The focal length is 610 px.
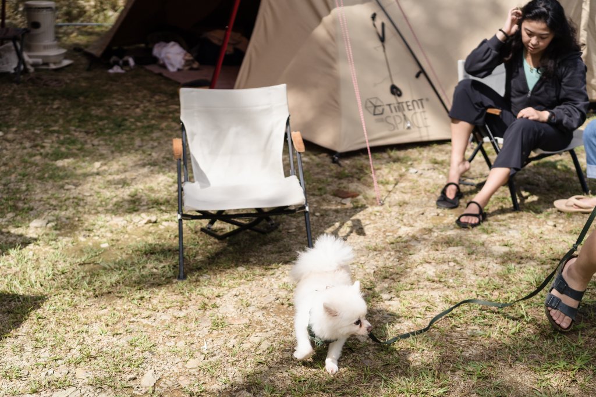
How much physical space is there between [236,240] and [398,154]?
6.45 feet

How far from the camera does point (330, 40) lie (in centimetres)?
504

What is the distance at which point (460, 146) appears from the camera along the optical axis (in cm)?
425

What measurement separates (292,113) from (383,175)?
1028 millimetres

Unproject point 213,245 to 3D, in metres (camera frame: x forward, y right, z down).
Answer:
(3.79, -0.53, 0.29)

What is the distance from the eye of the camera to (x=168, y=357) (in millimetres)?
2752

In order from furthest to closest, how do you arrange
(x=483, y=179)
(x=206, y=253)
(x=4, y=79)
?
(x=4, y=79), (x=483, y=179), (x=206, y=253)

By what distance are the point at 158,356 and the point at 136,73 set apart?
5300mm

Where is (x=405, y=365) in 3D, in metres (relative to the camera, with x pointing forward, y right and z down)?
(2.69, 0.47, 0.74)

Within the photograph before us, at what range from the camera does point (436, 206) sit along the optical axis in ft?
14.1

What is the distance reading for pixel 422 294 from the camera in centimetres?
324

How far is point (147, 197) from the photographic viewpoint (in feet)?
14.5

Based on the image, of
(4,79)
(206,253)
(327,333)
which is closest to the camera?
(327,333)

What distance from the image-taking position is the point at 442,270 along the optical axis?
11.3 feet

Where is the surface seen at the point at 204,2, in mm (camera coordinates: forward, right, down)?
(7969, -1229, -2565)

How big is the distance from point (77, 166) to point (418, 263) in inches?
114

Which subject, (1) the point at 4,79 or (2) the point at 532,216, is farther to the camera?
(1) the point at 4,79

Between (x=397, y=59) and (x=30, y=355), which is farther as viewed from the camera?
(x=397, y=59)

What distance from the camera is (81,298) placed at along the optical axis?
3178mm

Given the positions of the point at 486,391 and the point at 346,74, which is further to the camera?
the point at 346,74

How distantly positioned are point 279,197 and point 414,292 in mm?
922

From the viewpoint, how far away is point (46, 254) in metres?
3.58

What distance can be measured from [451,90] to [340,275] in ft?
10.5
